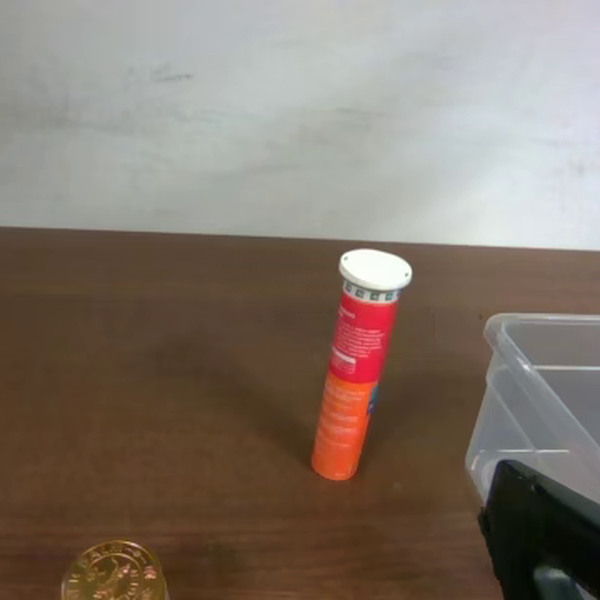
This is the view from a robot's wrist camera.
Taken left-right from the claw, the small gold-capped jar located at (115,574) is located 4.3cm to the left.
Looking through the camera, the small gold-capped jar located at (115,574) is about 20.6cm away.
In the end effector frame, the vertical misalignment between the approach axis and the small gold-capped jar located at (115,574) is 11.3cm down.
